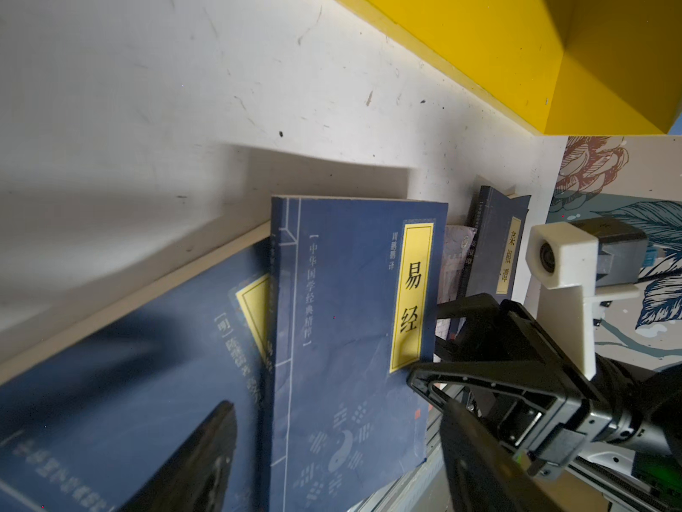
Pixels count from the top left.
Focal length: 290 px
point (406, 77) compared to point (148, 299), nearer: Point (148, 299).
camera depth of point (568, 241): 16.4 cm.
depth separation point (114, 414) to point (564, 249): 6.9 cm.
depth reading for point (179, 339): 10.3 cm.
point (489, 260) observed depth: 33.1 cm.
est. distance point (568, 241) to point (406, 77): 13.1 cm.
